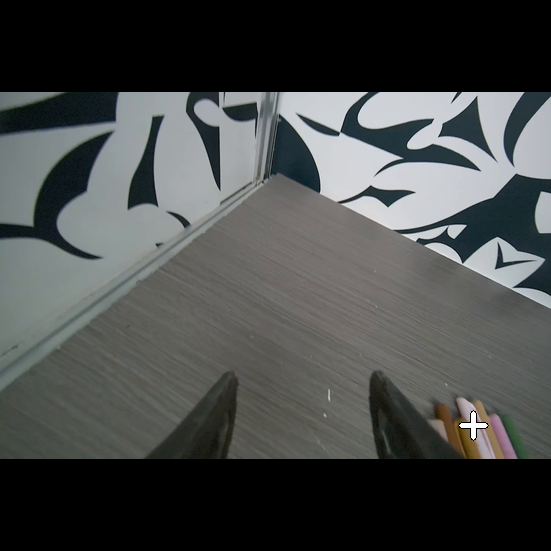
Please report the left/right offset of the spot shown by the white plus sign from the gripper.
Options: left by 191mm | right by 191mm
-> right by 191mm
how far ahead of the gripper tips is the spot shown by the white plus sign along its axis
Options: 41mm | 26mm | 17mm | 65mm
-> 65mm
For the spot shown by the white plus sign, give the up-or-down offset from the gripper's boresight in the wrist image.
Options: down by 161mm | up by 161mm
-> down by 161mm
